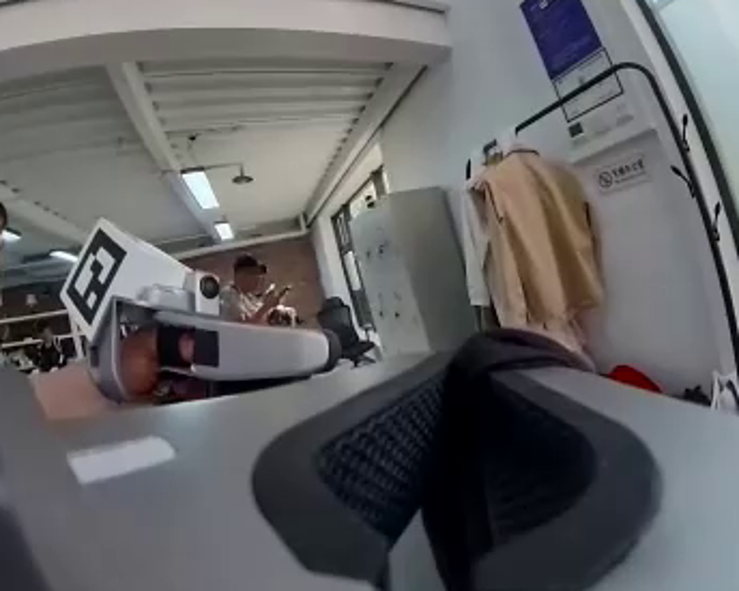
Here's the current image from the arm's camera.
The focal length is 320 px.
Question: Looking at this photo, would you say point (546, 213) is nearer to the camera than point (404, 84)?
Answer: yes

Question: Does the camera see point (183, 149) at a greater distance than point (662, 33)?
Answer: yes

Question: Please report the distance between the lens and point (439, 166). In metres, please. Round it. Just the number.
Answer: 2.1

